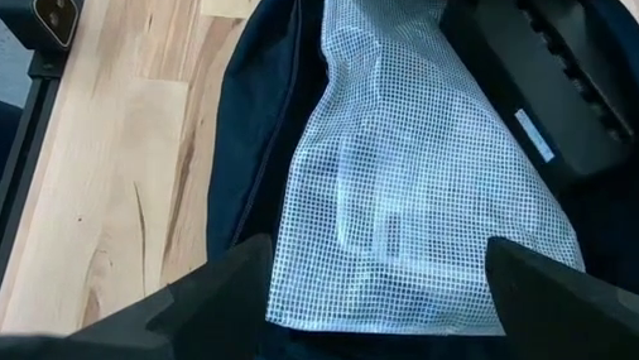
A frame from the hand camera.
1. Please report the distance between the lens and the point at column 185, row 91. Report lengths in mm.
343 millimetres
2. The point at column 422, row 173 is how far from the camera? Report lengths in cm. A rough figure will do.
25 centimetres
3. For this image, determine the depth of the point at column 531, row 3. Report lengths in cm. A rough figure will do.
28 centimetres
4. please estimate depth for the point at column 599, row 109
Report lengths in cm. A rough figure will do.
26 centimetres
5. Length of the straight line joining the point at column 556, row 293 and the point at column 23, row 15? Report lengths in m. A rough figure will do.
0.36 metres
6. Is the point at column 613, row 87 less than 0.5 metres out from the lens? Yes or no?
yes
